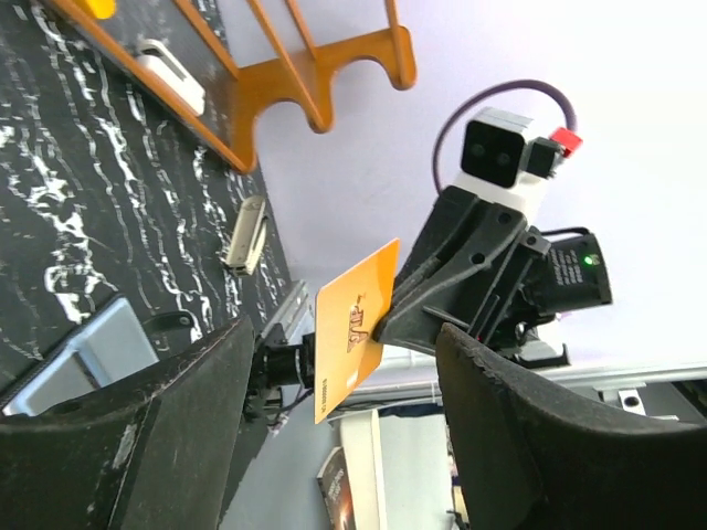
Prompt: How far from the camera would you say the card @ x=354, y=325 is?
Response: Approximately 19.5 cm

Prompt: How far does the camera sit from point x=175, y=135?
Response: Approximately 54.1 cm

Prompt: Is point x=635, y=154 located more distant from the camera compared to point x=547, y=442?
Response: Yes

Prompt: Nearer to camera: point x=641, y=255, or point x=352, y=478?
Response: Point x=641, y=255

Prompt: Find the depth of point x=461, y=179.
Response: Approximately 30.5 cm

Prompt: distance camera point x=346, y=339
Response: Approximately 19.4 cm

